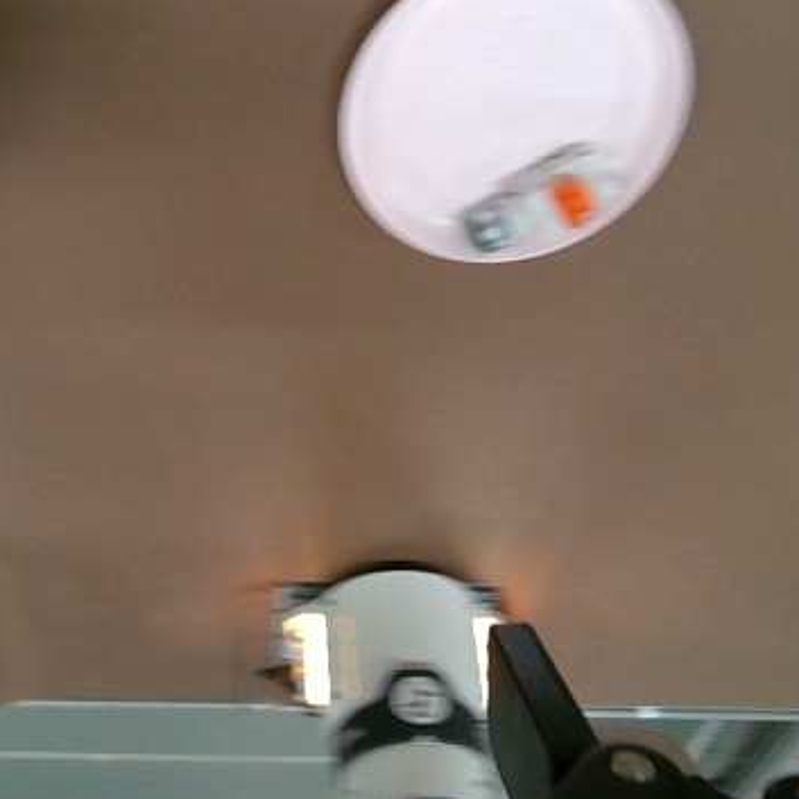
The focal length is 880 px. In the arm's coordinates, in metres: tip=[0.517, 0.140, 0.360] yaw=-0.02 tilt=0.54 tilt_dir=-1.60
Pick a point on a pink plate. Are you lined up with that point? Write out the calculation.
Pink plate: at (521, 59)
Spot straight below the gripper: (263, 11)
Error right in the image ≈ 0.139 m
Error up in the image ≈ -0.025 m
Image right, in the arm's axes = (cos(yaw), sin(yaw)) = (cos(-0.02), sin(-0.02)) = (1.000, -0.020)
Image up, in the arm's axes = (-sin(yaw), cos(yaw)) = (0.020, 1.000)
Move = error right · image right + error up · image up = 0.139 · (1.000, -0.020) + (-0.025) · (0.020, 1.000) = (0.139, -0.028) m
New position = tip + move = (0.517, 0.140) + (0.139, -0.028) = (0.656, 0.112) m
Length of the move = √(0.139² + (-0.028)²) = 0.142 m
Lined up (within 0.02 m)? 0.142 ≥ 0.02, so no
